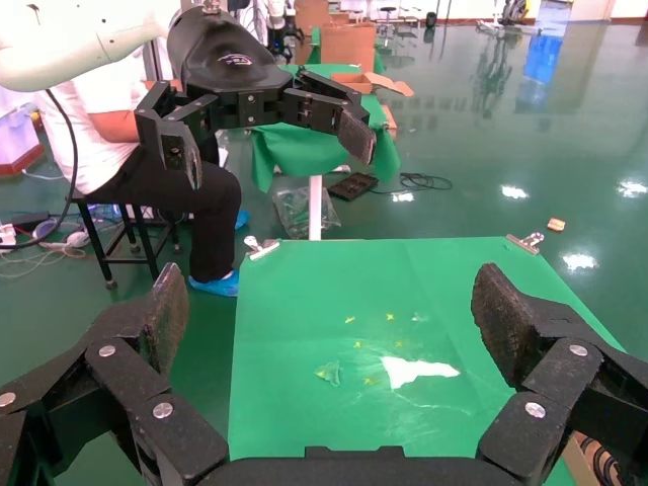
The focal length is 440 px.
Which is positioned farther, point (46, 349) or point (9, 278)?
point (9, 278)

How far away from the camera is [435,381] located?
620 millimetres

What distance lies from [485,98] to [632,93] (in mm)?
1462

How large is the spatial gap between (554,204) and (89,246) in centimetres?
243.9

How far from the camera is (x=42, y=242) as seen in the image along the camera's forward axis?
194.4 centimetres

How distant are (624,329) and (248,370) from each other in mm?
1662

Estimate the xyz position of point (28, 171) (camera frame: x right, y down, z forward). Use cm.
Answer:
(-176.8, -42.8, 253.2)

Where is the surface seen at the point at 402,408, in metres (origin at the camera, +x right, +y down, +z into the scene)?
(0.102, 0.217, 0.582)

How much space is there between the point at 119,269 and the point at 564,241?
82.32 inches

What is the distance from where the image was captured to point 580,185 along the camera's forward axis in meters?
2.721

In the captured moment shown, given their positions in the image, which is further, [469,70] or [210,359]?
[469,70]

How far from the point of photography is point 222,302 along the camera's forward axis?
1.756 metres

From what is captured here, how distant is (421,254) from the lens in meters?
0.875

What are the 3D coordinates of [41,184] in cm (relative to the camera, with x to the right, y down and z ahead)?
(-159.8, -32.9, 239.2)

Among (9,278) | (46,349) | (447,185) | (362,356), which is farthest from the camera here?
(447,185)

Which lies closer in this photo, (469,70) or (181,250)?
(181,250)

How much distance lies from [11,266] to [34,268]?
10.9 centimetres

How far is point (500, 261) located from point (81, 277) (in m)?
1.646

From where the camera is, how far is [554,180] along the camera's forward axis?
2.767 m

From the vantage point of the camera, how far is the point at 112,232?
1994 mm

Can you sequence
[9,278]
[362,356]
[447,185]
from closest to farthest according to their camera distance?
[362,356] < [9,278] < [447,185]

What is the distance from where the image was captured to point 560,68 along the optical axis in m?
5.051

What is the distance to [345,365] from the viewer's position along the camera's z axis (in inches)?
25.09
